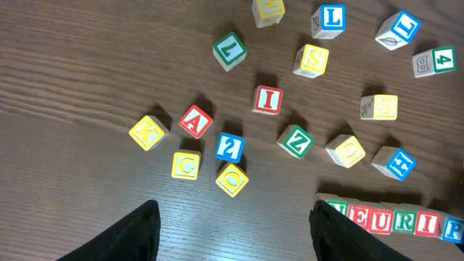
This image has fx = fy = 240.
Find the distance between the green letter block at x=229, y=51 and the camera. roughly 27.2cm
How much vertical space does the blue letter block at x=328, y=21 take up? roughly 3.1cm
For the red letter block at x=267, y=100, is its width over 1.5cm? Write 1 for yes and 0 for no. 1
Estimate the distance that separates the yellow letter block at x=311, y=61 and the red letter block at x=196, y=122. roughly 15.3cm
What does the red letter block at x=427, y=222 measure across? roughly 3.0cm
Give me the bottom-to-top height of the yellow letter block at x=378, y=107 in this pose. roughly 3.0cm
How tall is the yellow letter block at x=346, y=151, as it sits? roughly 3.1cm
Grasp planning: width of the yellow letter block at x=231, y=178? roughly 3.3cm
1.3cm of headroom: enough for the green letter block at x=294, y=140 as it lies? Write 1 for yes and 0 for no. 0
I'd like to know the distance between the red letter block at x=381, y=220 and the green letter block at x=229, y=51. roughly 27.9cm
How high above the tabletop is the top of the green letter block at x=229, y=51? roughly 3.1cm
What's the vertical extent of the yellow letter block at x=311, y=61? roughly 3.0cm
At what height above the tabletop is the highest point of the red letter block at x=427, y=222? roughly 3.2cm
